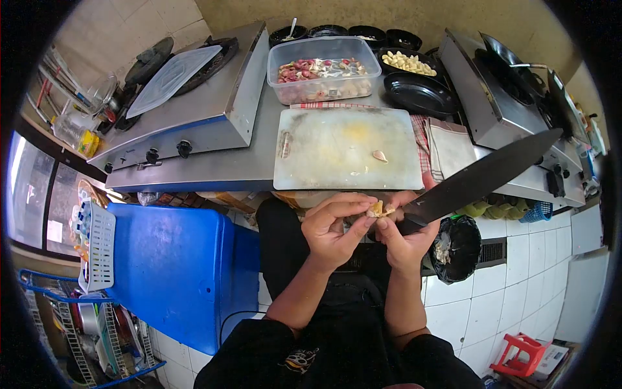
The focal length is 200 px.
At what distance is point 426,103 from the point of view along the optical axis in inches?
17.94

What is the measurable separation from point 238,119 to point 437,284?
49.29 inches

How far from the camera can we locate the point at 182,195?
2.445 ft

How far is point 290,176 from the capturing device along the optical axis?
451mm

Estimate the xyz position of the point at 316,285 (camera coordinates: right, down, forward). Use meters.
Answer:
(0.010, 0.138, 0.306)

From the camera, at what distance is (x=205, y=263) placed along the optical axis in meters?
0.56

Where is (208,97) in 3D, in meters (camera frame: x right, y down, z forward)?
(-0.245, -0.249, 0.387)

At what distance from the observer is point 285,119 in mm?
487

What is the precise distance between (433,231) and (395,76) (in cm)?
48.1

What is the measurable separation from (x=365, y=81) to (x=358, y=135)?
0.17 meters

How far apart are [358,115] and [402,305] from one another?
0.44 m

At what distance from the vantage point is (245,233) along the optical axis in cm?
79.1

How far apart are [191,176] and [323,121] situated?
16.24 inches

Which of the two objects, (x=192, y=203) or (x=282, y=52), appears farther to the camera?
(x=192, y=203)

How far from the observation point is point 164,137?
0.43m

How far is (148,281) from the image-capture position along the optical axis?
1.768 feet

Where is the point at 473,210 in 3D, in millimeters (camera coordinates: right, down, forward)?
(912, 52, 835)

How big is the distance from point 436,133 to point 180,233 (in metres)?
0.86

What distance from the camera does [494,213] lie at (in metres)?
0.80
